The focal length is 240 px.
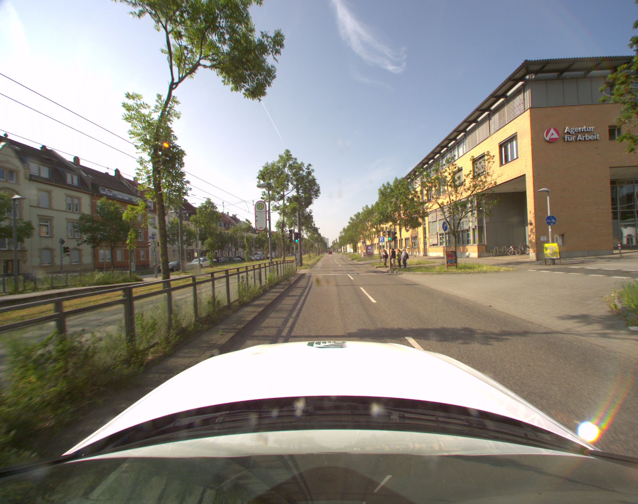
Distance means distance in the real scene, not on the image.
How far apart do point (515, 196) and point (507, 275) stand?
18194 millimetres

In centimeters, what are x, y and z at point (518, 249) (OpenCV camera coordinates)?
(1840, -12, 2257)

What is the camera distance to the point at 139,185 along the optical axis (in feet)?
14.6

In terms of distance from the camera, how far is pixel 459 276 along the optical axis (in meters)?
12.3

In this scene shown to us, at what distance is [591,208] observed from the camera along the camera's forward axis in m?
17.4

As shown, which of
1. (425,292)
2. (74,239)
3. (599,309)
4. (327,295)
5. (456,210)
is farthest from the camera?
(74,239)

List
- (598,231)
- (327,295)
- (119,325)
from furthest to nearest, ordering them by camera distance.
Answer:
1. (598,231)
2. (327,295)
3. (119,325)

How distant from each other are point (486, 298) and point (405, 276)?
7.14 metres

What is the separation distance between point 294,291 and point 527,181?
777 inches

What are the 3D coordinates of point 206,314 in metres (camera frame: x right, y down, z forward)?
(-2.28, 1.22, 4.66)

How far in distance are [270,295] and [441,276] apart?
30.7 feet

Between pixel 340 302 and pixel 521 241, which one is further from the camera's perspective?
pixel 521 241

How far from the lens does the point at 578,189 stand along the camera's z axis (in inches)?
685

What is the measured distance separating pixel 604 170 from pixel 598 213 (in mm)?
3154

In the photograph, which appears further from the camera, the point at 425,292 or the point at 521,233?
the point at 521,233

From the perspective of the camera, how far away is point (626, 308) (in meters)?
4.75

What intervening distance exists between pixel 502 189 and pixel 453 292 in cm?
2017

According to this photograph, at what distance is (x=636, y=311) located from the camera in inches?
180

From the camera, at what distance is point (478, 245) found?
79.4ft

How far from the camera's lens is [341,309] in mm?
6386

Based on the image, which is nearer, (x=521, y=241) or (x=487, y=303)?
(x=487, y=303)

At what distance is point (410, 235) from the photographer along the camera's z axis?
43.5m

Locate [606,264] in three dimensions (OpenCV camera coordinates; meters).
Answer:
(14.78, 0.70, 12.45)
